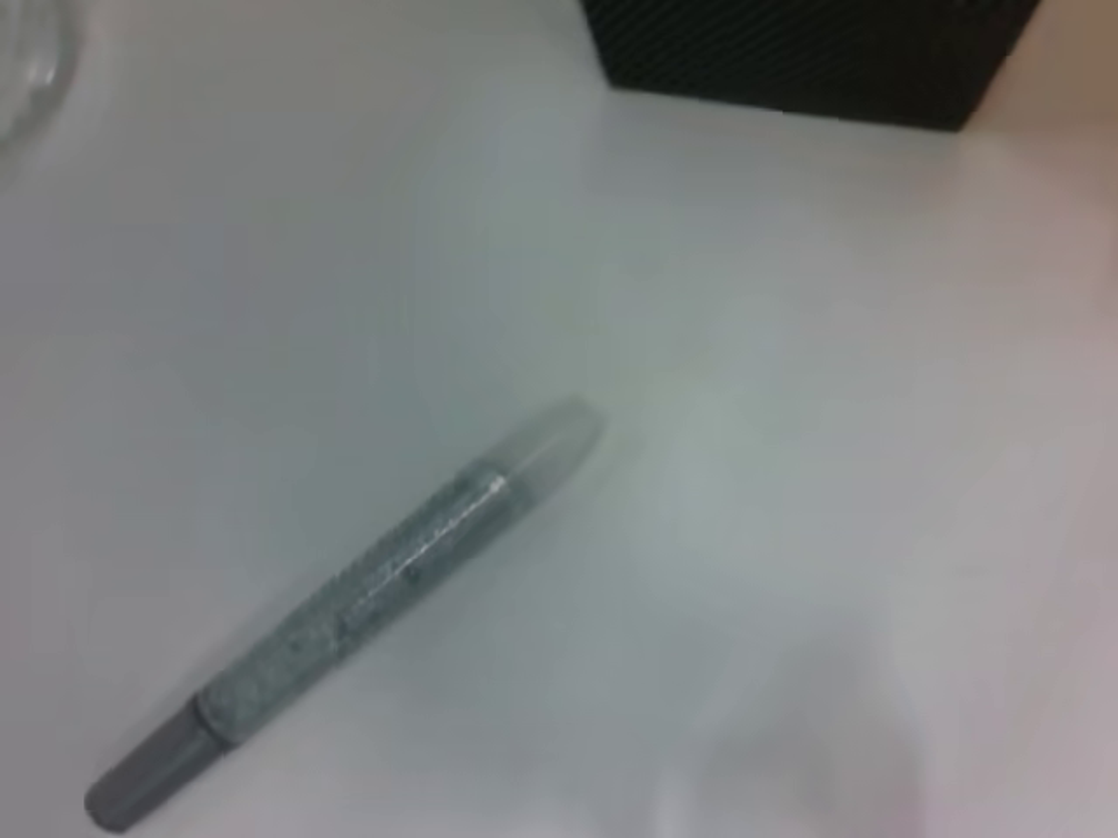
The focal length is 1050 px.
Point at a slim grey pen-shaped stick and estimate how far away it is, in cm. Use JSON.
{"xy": [502, 484], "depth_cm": 20.8}
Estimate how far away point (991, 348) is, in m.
0.202
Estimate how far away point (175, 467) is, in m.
0.226
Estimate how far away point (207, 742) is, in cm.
21.3
